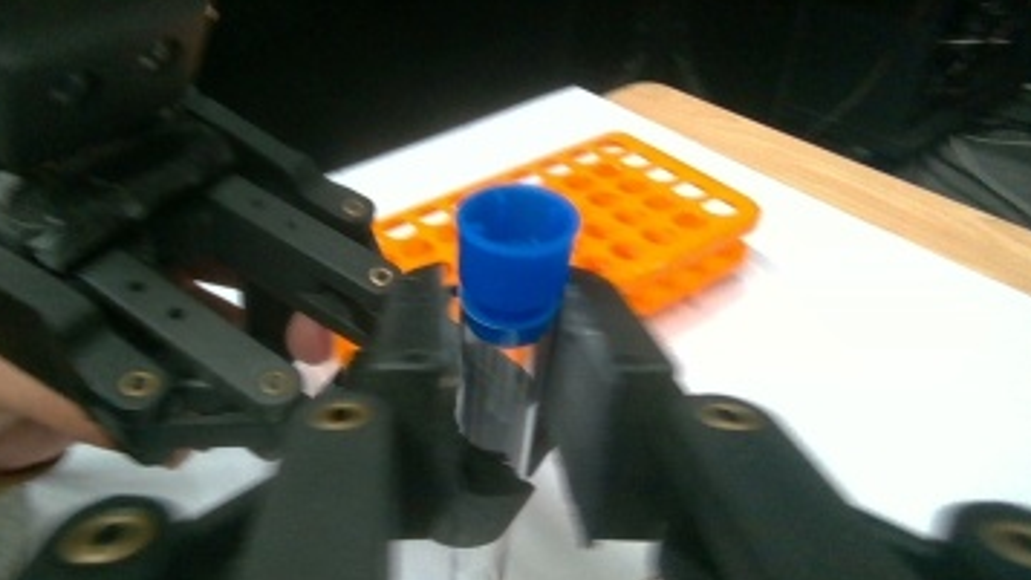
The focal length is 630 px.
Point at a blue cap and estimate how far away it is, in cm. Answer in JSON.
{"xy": [518, 220], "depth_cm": 7.8}
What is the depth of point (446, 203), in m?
0.380
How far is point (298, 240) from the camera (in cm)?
14.2
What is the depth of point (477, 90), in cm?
132.0
